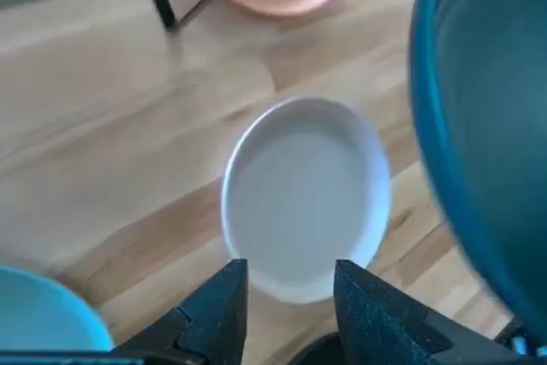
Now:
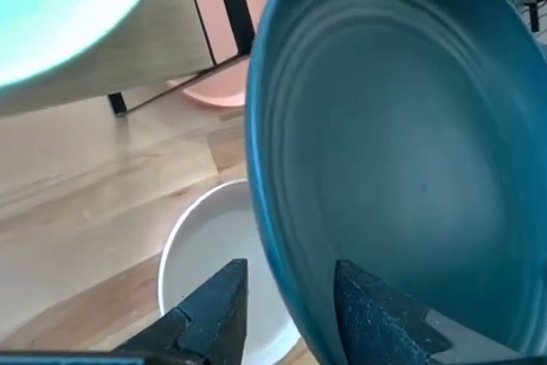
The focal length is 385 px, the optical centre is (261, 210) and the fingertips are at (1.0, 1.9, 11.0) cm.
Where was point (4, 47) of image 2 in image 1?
out of view
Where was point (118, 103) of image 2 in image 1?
[168, 14]
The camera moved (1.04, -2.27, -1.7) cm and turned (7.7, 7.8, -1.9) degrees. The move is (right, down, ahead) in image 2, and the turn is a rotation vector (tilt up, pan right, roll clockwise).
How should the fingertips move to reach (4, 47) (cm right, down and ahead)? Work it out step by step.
Match in image 1: out of view, so can't triangulate
Depth by eye ≈ 11.4 cm
Right of the camera = (x - centre x) · depth / focal length = (4 - 261) · 11.4 / 385 = -7.6 cm
Down from the camera = (y - centre y) · depth / focal length = (47 - 210) · 11.4 / 385 = -4.8 cm
Offset = (right, down, depth) - fingertips = (-7.6, -4.8, 11.4) - (1.0, 1.9, 11.0) = (-8.6, -6.7, 0.4) cm
Between the fingers? no
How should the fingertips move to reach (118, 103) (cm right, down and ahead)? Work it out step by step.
Match in image 1: (168, 14)
Lens distortion: small
Without the rotation = (168, 14) rotated by (-7.7, -7.8, 1.9) degrees = (123, 65)
Parallax in y = 65 - 103 = -38 px
Pixels from centre = 65 - 210 = -145 px
Depth = (focal length · move down - pixels from centre · move ahead) / parallax = (385 · (-2.27) - (-145) · (-1.7)) / (-38) = (-873.95 - 246.5) / (-38) = -1120.45 / (-38) = 29.5 cm
Right of the camera = (x - centre x) · depth / focal length = (118 - 261) · 29.5 / 385 = -11.0 cm
Down from the camera = (y - centre y) · depth / focal length = (103 - 210) · 29.5 / 385 = -8.2 cm
Offset = (right, down, depth) - fingertips = (-11.0, -8.2, 29.5) - (1.0, 1.9, 11.0) = (-12.0, -10.1, 18.5) cm
Between the fingers? no
